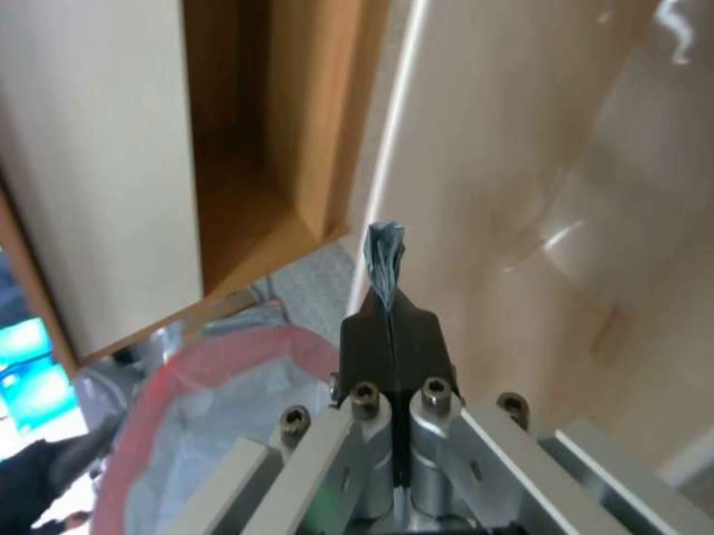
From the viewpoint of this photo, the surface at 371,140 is 57 centimetres away.
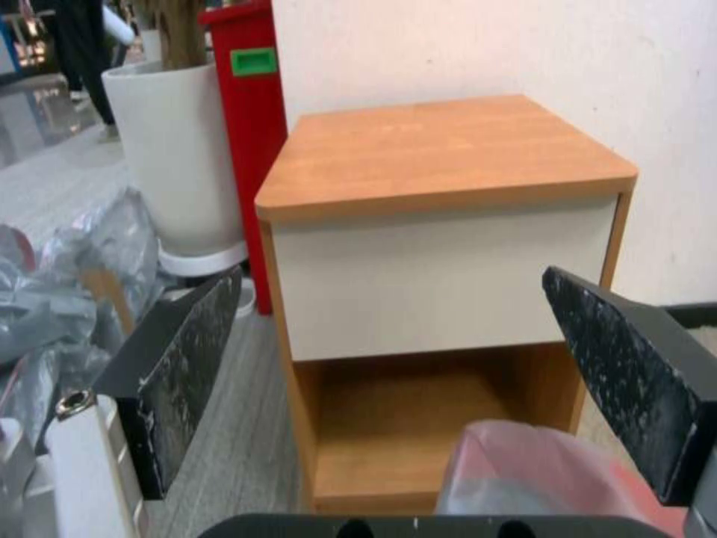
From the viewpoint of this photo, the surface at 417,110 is 60 centimetres away.
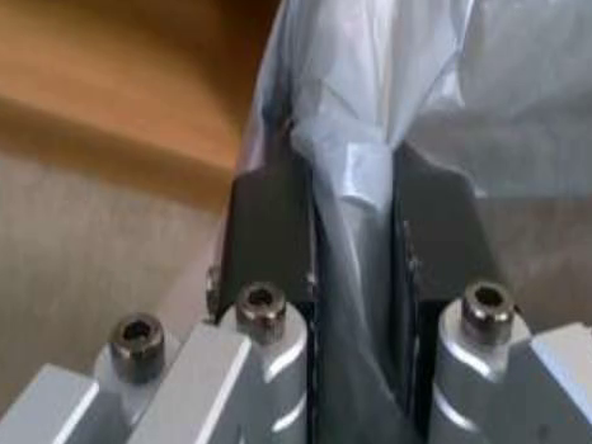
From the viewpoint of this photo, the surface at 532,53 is 15 centimetres away.
